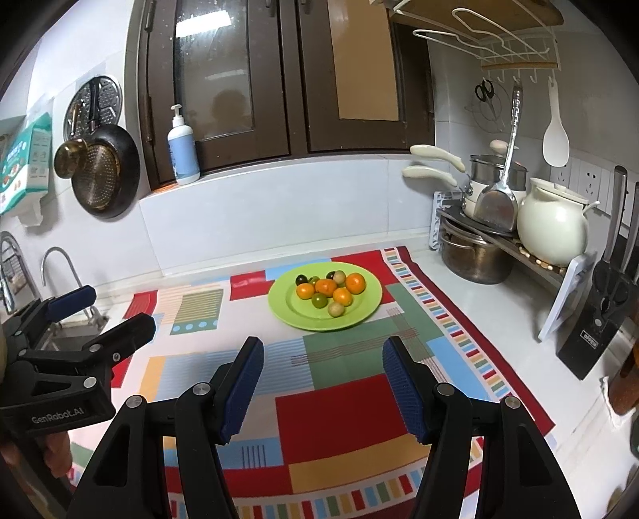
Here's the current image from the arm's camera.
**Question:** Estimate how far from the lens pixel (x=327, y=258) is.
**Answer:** 23.1 in

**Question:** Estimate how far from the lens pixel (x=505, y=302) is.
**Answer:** 16.3 in

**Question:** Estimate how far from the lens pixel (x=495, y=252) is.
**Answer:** 16.9 in

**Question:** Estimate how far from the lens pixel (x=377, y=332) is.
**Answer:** 15.5 in

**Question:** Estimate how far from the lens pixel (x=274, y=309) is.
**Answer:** 17.3 in

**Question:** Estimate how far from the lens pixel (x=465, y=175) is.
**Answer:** 21.9 in

